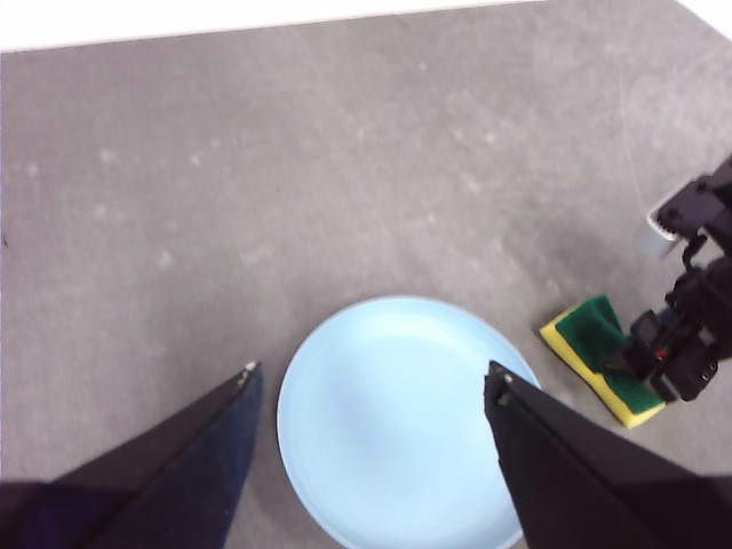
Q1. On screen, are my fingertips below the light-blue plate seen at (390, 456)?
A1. no

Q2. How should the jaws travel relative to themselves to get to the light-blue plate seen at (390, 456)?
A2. right 0.5 inches, down 7.3 inches, forward 7.6 inches

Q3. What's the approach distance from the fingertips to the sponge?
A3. roughly 10.8 inches

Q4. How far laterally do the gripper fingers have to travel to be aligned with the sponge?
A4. right 6.9 inches

